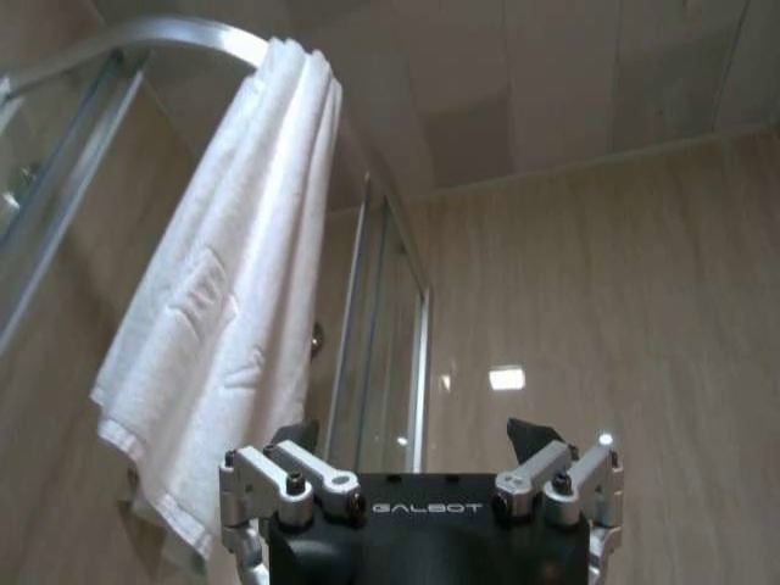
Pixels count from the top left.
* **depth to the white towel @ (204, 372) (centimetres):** 48.8
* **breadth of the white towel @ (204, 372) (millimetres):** 280
